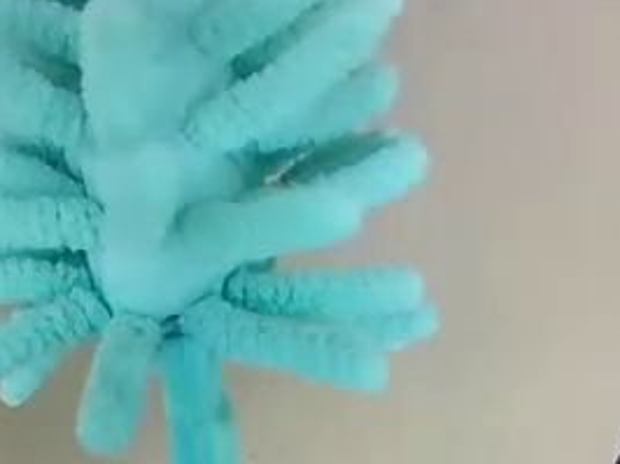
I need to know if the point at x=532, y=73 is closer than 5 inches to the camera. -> No.
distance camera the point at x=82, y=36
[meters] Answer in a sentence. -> The point at x=82, y=36 appears at a camera distance of 0.097 meters.
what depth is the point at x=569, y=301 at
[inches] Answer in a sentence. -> The distance between the lens and the point at x=569, y=301 is 13.0 inches.
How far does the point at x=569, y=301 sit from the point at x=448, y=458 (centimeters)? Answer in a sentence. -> distance from the point at x=448, y=458 to the point at x=569, y=301 is roughly 7.9 centimeters
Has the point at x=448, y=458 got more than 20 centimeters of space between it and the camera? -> Yes.
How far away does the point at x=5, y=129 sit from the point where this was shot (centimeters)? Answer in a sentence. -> Along the camera's viewing axis, the point at x=5, y=129 is 10.7 centimeters out.
